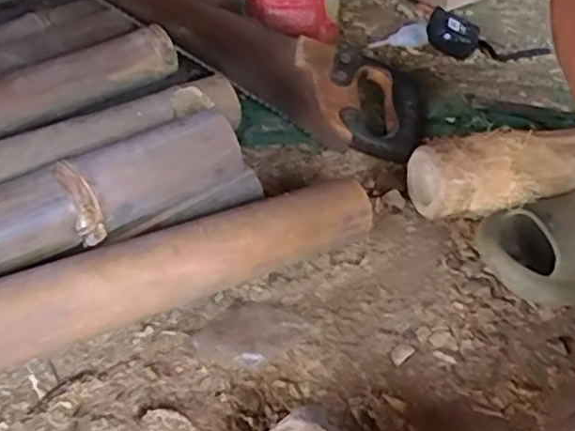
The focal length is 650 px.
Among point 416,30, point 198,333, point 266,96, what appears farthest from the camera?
point 416,30

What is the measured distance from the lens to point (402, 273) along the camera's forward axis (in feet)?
1.860

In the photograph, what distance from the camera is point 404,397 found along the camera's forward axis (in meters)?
0.485

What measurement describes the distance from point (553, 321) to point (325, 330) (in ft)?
0.633

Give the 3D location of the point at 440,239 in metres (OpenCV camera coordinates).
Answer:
(0.144, 0.023, 0.606)

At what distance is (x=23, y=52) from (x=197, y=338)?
34.4 centimetres

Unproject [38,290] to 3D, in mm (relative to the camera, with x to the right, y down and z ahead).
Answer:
(-154, 46, 419)

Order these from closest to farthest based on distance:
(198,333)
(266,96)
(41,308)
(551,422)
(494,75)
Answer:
(41,308), (551,422), (198,333), (266,96), (494,75)

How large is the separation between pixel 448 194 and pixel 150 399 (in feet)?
0.980

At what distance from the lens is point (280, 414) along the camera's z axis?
0.474 m

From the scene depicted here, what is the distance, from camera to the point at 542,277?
1.694ft

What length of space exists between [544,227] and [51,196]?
39.4cm

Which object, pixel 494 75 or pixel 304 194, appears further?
pixel 494 75

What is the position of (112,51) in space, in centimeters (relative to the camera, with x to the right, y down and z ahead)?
(-15.7, -14.8, 59.4)

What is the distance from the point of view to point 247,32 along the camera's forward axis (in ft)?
2.365

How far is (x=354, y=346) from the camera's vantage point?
51.4cm

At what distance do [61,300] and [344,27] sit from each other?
0.605 meters

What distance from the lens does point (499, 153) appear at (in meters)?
0.581

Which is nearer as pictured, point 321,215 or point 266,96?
point 321,215

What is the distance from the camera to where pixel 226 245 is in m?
0.488

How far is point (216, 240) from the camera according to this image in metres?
0.486

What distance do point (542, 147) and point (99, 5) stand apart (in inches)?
19.22
